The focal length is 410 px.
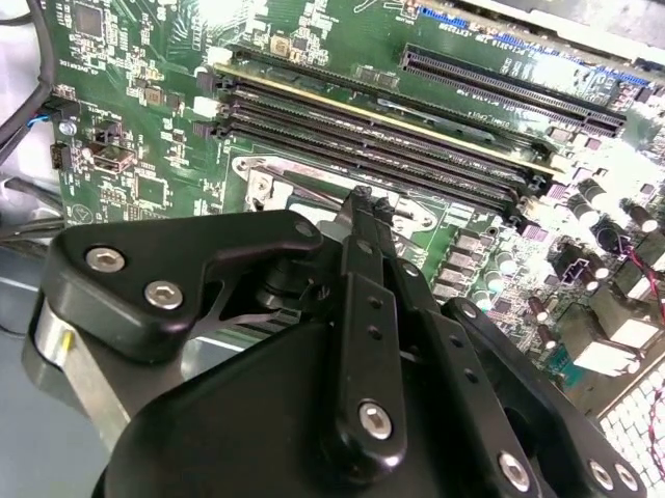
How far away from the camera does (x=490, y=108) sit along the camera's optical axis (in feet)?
0.559

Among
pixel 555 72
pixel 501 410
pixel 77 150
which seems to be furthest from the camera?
pixel 77 150

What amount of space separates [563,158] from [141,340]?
0.522ft

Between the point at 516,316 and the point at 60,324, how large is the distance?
0.218m

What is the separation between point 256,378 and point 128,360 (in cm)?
2.2

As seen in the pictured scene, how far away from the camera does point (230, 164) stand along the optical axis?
0.200 meters

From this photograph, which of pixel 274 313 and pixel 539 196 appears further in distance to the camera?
pixel 539 196

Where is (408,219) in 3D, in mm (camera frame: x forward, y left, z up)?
(199, -38, 13)

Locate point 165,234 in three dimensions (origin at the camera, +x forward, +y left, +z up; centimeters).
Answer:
(8.5, 3.4, 0.2)

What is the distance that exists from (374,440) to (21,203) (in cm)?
28.1

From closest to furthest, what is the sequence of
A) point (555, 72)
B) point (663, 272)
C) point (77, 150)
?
point (555, 72), point (663, 272), point (77, 150)

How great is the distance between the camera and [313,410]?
0.068m

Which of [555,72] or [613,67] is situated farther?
[555,72]

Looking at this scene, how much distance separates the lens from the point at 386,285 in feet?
0.389

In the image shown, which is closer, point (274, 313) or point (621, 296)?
point (274, 313)

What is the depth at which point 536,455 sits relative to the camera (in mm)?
88

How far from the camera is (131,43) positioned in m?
0.175

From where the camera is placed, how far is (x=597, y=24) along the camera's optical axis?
0.092 meters

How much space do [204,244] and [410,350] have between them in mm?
53

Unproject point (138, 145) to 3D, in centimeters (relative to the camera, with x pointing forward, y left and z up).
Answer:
(20.1, 9.4, 5.0)

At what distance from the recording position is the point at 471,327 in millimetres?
111

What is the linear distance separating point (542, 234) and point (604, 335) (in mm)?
58

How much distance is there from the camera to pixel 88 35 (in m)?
0.176
